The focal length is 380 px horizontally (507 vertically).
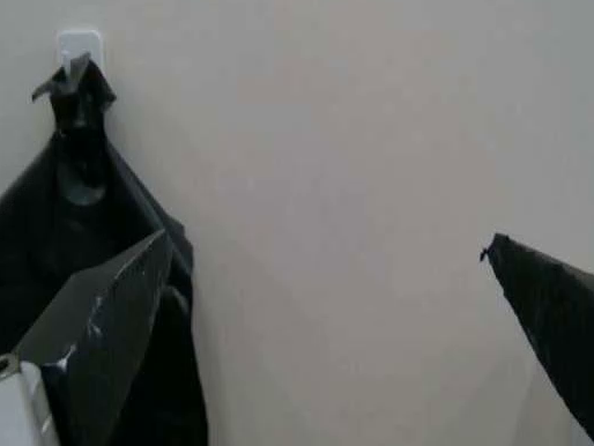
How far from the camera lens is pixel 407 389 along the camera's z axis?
478 mm

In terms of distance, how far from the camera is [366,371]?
47.2cm

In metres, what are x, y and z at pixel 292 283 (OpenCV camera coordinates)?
(-0.005, 0.056, 0.459)

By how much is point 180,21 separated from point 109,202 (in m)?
0.18

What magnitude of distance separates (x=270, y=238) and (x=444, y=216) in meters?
0.22

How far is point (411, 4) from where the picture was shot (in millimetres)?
456

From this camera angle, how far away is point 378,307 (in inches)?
18.48

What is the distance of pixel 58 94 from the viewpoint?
1.246 ft

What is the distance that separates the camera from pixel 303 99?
45.0cm

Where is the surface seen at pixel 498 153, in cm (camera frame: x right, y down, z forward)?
(25.1, -6.5, 47.3)

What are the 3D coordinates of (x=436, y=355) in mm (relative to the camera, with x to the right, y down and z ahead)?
(177, 127, 479)

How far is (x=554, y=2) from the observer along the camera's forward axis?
471mm

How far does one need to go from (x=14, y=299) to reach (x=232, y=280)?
236 mm

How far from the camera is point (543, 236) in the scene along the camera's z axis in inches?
19.03

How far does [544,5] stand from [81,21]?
0.55 meters

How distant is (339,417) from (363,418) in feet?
0.10

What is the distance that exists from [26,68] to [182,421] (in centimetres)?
34.4

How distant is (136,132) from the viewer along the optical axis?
0.43m
